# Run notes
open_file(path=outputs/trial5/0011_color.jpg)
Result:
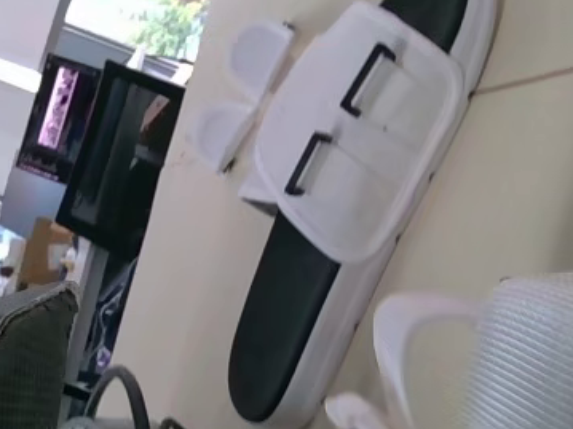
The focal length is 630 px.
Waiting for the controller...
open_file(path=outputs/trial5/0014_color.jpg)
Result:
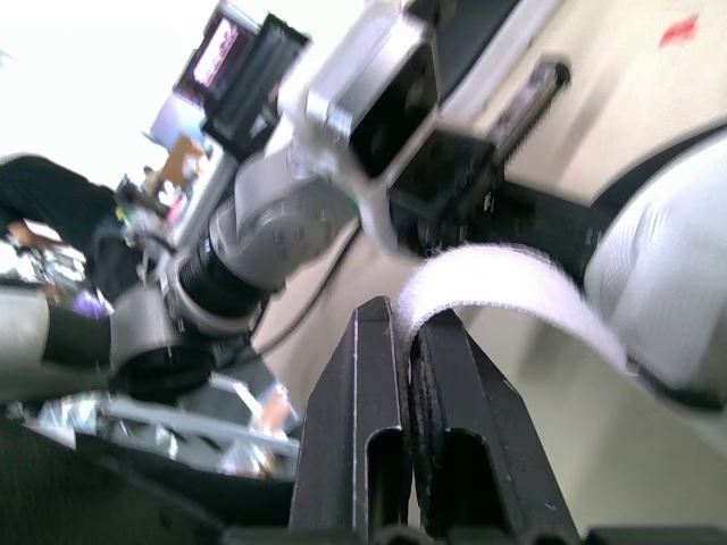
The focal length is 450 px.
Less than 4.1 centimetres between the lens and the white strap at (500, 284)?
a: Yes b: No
b
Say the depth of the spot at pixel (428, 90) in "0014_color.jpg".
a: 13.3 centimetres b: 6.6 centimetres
a
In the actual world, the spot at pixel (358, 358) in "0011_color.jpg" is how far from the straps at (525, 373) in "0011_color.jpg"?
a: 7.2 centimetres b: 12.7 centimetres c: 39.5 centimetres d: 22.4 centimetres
d
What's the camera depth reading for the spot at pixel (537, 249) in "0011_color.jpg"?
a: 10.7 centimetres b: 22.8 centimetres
b
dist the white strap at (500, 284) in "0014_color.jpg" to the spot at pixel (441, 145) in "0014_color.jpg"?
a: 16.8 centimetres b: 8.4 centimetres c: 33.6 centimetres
b
